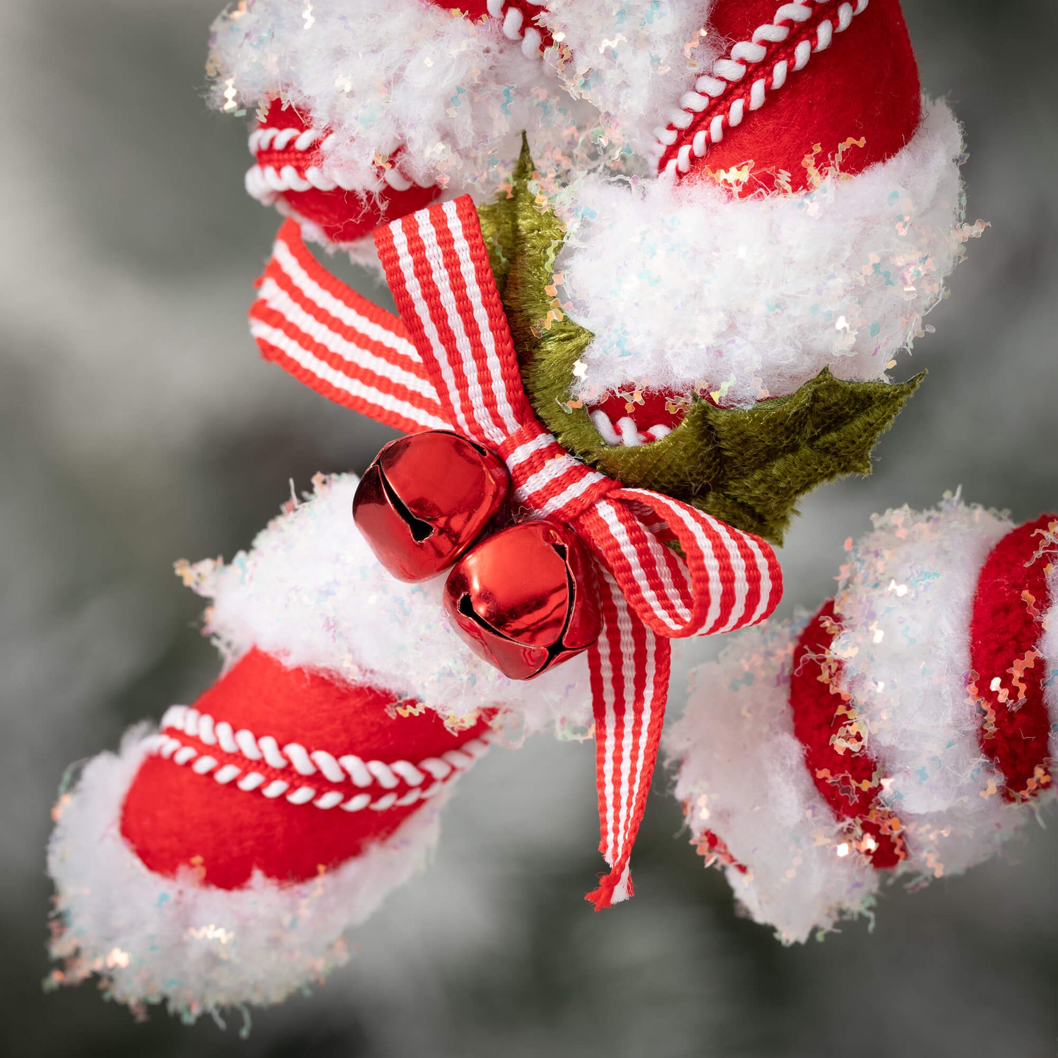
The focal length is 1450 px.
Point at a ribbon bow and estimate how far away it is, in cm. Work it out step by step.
Location: (547, 476)
Endpoints: (288, 222), (664, 714)
Apparent size = sqrt((664 - 288)^2 + (714 - 222)^2) = 619 px
Physical size ≈ 7.9 cm
Depth = focal length * physical size / apparent size = 1450 * 7.9 / 619 = 18.5 cm
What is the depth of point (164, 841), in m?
0.217
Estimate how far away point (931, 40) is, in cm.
22.0
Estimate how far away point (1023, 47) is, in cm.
21.8
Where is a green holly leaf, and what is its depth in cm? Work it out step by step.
Location: (707, 436)
Endpoints: (478, 214), (821, 484)
Apparent size = sqrt((821 - 478)^2 + (484 - 214)^2) = 437 px
Physical size ≈ 5.4 cm
Depth = focal length * physical size / apparent size = 1450 * 5.4 / 437 = 17.9 cm
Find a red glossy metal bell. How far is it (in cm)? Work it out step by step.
Location: (525, 598)
Endpoints: (476, 653), (578, 540)
Apparent size = sqrt((578 - 476)^2 + (653 - 540)^2) = 152 px
Physical size ≈ 1.9 cm
Depth = focal length * physical size / apparent size = 1450 * 1.9 / 152 = 18.1 cm
